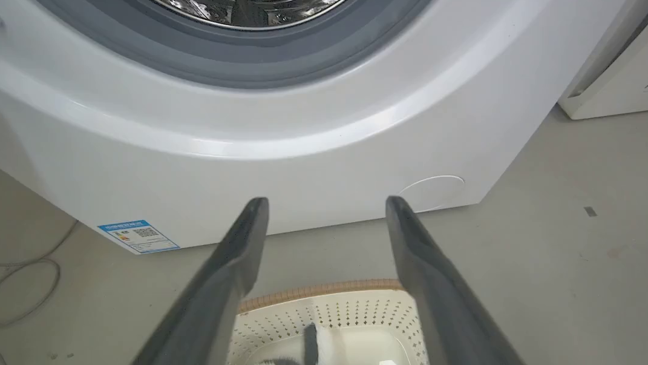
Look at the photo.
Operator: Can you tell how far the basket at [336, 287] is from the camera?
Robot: Its depth is about 337 mm.
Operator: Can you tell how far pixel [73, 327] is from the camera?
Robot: Its depth is about 485 mm.
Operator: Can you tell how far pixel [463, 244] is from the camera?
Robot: Its depth is about 516 mm.
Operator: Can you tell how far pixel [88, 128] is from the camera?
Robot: Its depth is about 279 mm.
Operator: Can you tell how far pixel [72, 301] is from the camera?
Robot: Its depth is about 510 mm.
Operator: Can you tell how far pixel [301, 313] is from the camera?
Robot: Its depth is about 379 mm.
